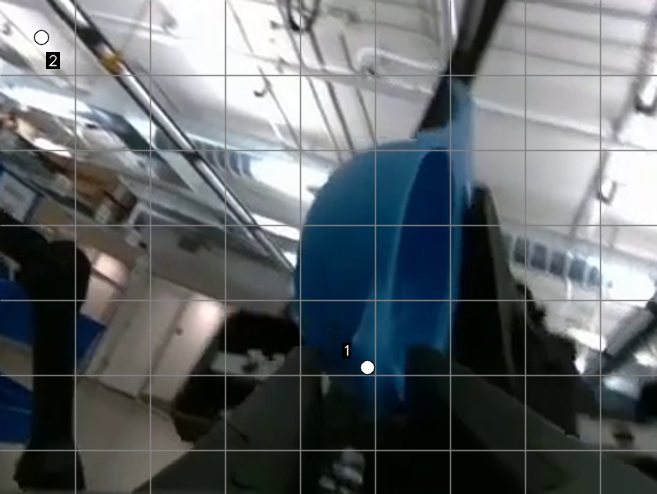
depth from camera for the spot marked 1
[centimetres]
10 cm

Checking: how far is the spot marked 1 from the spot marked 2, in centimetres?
432 cm

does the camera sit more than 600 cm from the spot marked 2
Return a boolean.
false

